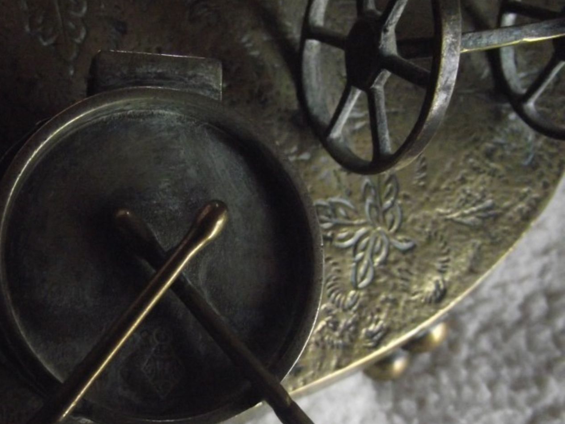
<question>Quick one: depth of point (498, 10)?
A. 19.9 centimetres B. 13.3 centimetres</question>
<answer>A</answer>
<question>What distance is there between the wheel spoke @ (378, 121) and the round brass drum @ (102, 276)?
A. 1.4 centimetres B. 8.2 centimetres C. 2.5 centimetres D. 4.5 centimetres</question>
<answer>D</answer>
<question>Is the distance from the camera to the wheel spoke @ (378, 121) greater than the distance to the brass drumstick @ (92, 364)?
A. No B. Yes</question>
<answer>B</answer>
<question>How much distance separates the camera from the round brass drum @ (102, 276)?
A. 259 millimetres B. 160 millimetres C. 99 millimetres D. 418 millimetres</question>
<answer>B</answer>
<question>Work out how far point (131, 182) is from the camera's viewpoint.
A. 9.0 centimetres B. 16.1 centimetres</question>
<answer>B</answer>
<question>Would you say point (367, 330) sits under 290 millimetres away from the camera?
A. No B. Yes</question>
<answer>B</answer>
